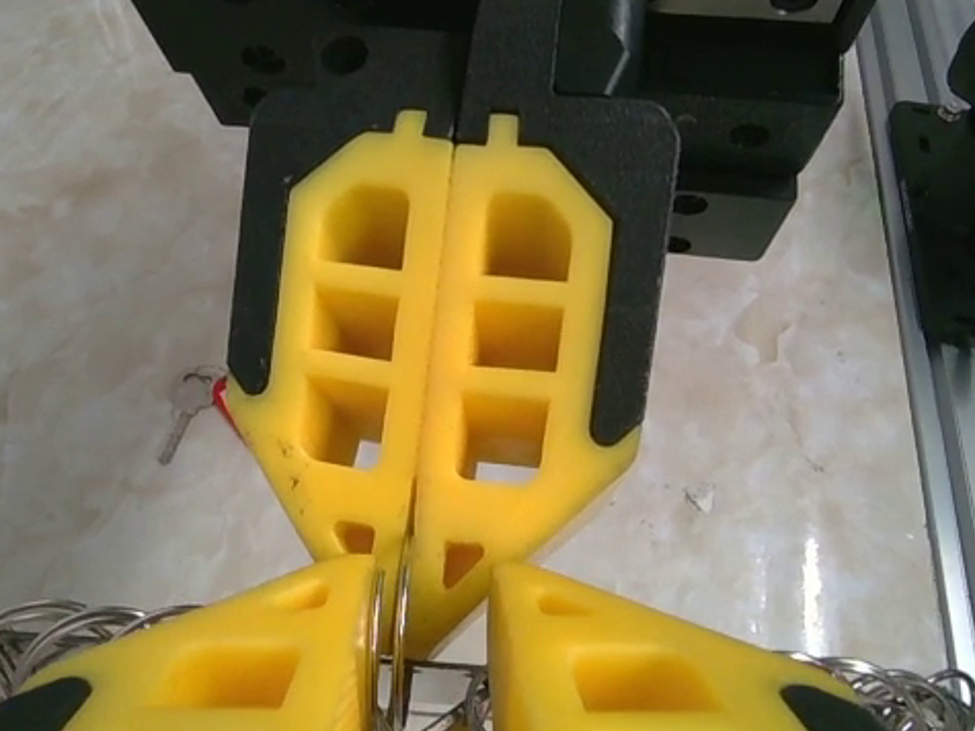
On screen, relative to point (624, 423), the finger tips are lower.
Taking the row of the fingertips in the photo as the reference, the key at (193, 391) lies above it.
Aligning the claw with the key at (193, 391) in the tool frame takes 12.3 cm left and 14.7 cm down.
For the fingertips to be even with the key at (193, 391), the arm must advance 28.0 cm.
